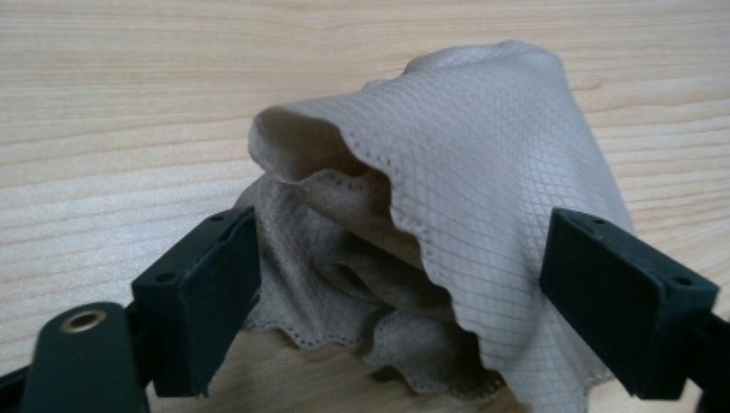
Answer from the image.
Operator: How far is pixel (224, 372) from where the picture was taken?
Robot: 3.8 inches.
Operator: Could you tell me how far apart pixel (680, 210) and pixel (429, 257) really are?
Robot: 6.2 inches.
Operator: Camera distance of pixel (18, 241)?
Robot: 4.1 inches.
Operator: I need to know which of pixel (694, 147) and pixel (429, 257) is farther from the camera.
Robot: Pixel (694, 147).
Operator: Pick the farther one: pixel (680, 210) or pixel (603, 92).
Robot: Pixel (603, 92).
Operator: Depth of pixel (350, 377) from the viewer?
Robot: 4.0 inches.
